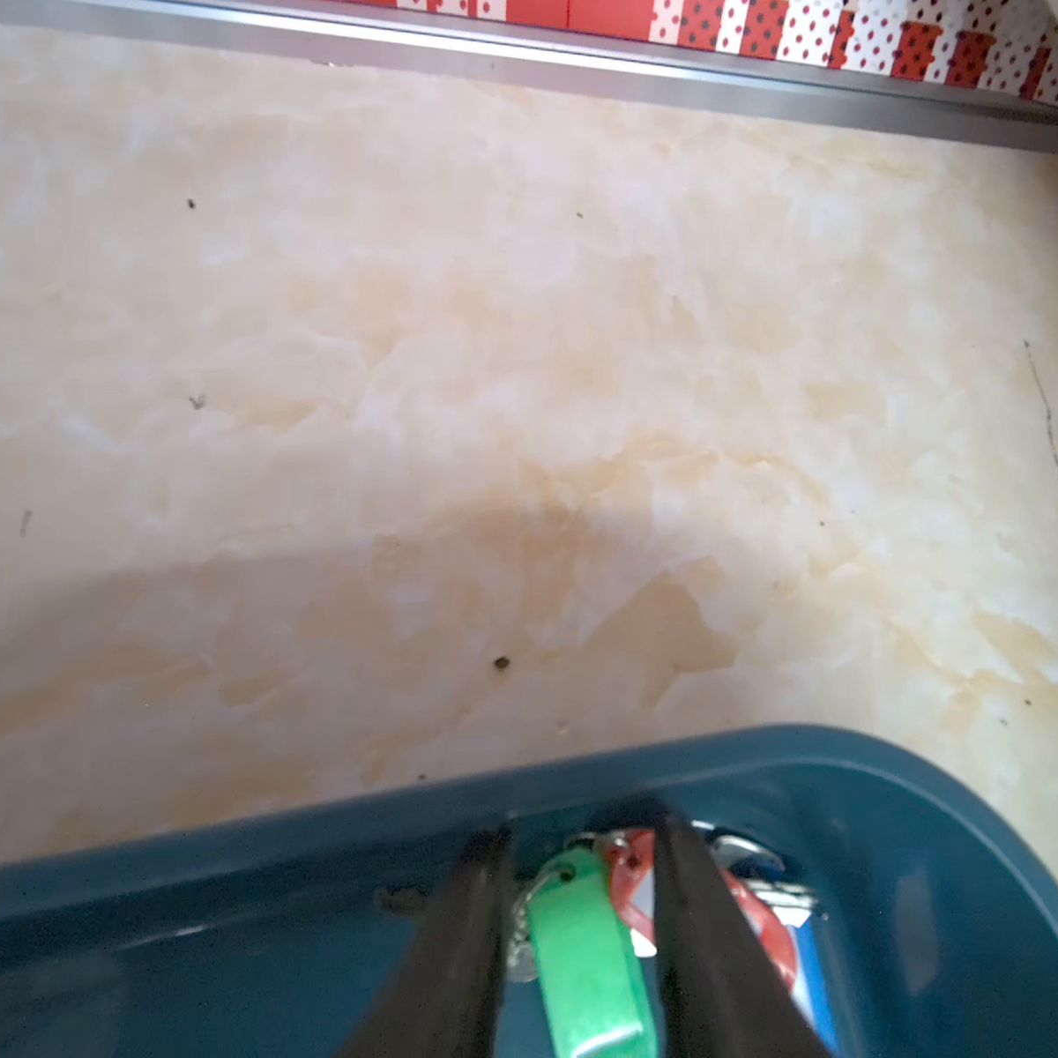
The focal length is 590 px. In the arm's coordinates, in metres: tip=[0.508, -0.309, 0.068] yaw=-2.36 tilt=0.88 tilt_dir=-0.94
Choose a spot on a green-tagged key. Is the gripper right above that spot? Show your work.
Green-tagged key: pixel (601, 972)
Where the gripper would land: (539, 834)
Offset right in the picture ~ 0.012 m
Offset up in the picture ~ -0.025 m
Picture right, in the arm's axes = (cos(yaw), sin(yaw)) = (cos(-2.36), sin(-2.36)) = (-0.710, -0.704)
Picture up, in the arm's axes = (-sin(yaw), cos(yaw)) = (0.704, -0.710)
Move = offset right * picture right + offset up * picture up = 0.012 * (-0.710, -0.704) + (-0.025) * (0.704, -0.710) = (-0.026, 0.009) m
Target = tip + move = (0.508, -0.309) + (-0.026, 0.009) = (0.482, -0.300) m
Length of the move = sqrt((-0.026)**2 + 0.009**2) = 0.028 m
Lined up (within 0.02 m)? 0.028 >= 0.02, so no
